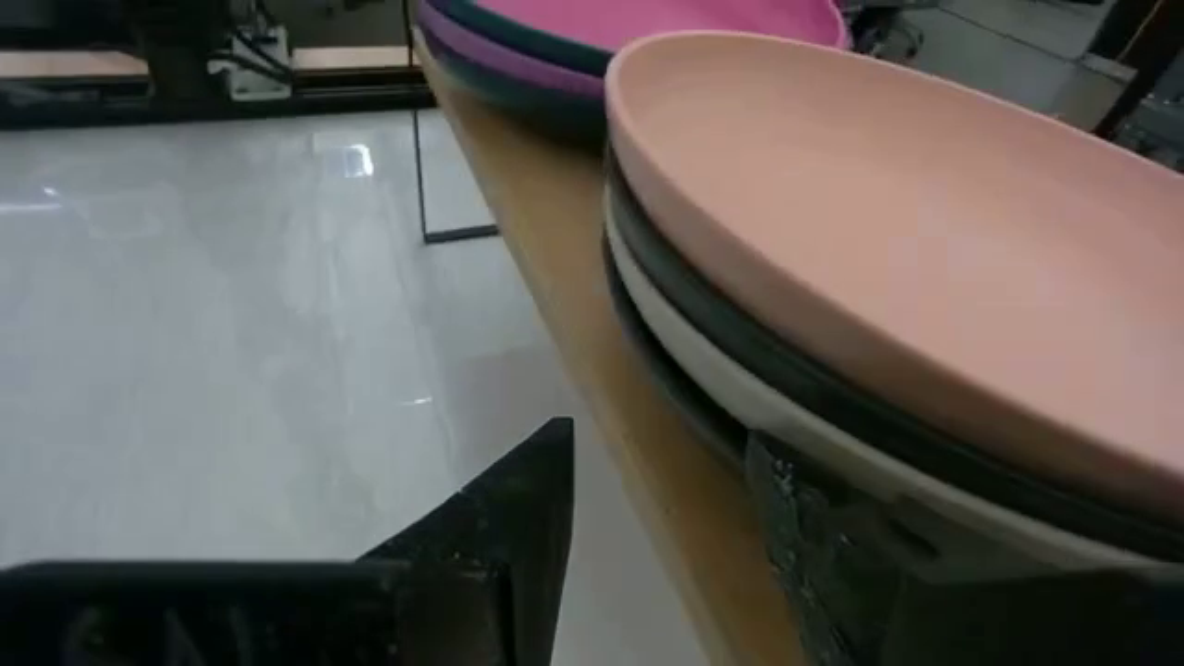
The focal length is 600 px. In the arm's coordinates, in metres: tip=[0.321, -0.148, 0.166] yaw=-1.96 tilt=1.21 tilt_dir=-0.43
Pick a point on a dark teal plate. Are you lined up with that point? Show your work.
Dark teal plate: pixel (544, 111)
Going straight down, the gripper lands: below the image
Error right in the image ≈ -0.029 m
Error up in the image ≈ 0.148 m
Image right, in the arm's axes = (cos(yaw), sin(yaw)) = (cos(-1.96), sin(-1.96)) = (-0.379, -0.925)
Image up, in the arm's axes = (-sin(yaw), cos(yaw)) = (0.925, -0.379)
Move = error right × image right + error up × image up = -0.029 × (-0.379, -0.925) + 0.148 × (0.925, -0.379) = (0.148, -0.029) m
Target = tip + move = (0.321, -0.148) + (0.148, -0.029) = (0.469, -0.177) m
Length of the move = √(0.148² + (-0.029)²) = 0.151 m
Lined up (within 0.02 m)? 0.151 ≥ 0.02, so no
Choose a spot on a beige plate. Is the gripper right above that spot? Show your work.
Beige plate: pixel (681, 341)
Going straight down, the gripper lands: below the image
Error right in the image ≈ 0.004 m
Error up in the image ≈ 0.014 m
Image right, in the arm's axes = (cos(yaw), sin(yaw)) = (cos(-1.96), sin(-1.96)) = (-0.379, -0.925)
Image up, in the arm's axes = (-sin(yaw), cos(yaw)) = (0.925, -0.379)
Move = error right × image right + error up × image up = 0.004 × (-0.379, -0.925) + 0.014 × (0.925, -0.379) = (0.011, -0.009) m
Target = tip + move = (0.321, -0.148) + (0.011, -0.009) = (0.332, -0.157) m
Length of the move = √(0.011² + (-0.009)²) = 0.014 m
Lined up (within 0.02 m)? 0.014 < 0.02, so yes
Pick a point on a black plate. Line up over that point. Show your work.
Black plate: pixel (639, 213)
Going straight down, the gripper lands: below the image
Error right in the image ≈ -0.004 m
Error up in the image ≈ 0.034 m
Image right, in the arm's axes = (cos(yaw), sin(yaw)) = (cos(-1.96), sin(-1.96)) = (-0.379, -0.925)
Image up, in the arm's axes = (-sin(yaw), cos(yaw)) = (0.925, -0.379)
Move = error right × image right + error up × image up = -0.004 × (-0.379, -0.925) + 0.034 × (0.925, -0.379) = (0.033, -0.009) m
Target = tip + move = (0.321, -0.148) + (0.033, -0.009) = (0.354, -0.157) m
Length of the move = √(0.033² + (-0.009)²) = 0.034 m
Already lined up (within 0.02 m)? 0.034 ≥ 0.02, so no
